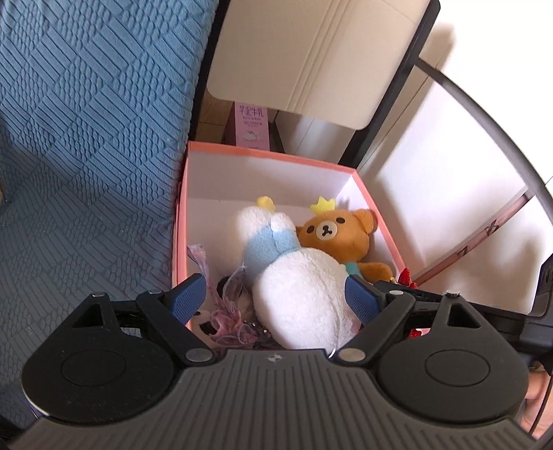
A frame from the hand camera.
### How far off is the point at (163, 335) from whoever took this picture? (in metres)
0.069m

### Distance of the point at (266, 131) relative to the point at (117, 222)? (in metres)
0.818m

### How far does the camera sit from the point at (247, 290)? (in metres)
0.275m

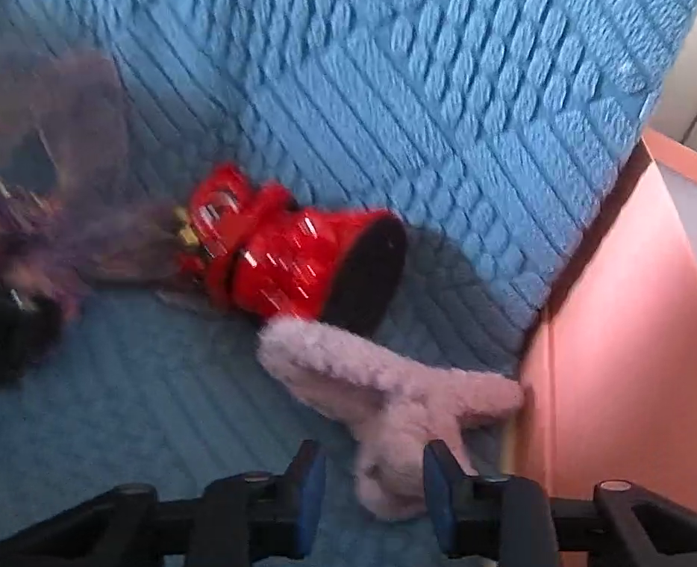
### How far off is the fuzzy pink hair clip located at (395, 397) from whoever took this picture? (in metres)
0.175m

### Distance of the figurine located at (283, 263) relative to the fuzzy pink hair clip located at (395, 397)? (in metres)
0.061m

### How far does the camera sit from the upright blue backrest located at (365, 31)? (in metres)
0.177m

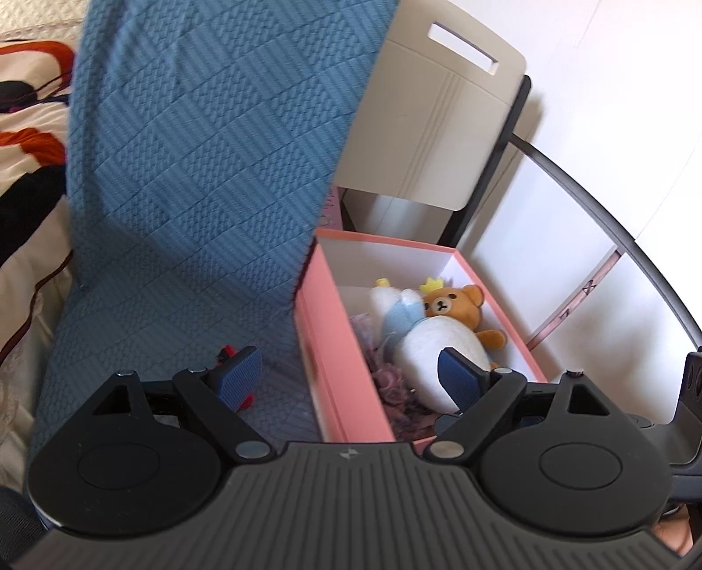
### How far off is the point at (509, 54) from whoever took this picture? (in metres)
0.416m

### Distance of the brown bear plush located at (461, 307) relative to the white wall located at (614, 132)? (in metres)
0.457m

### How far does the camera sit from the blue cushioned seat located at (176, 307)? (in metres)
0.442m

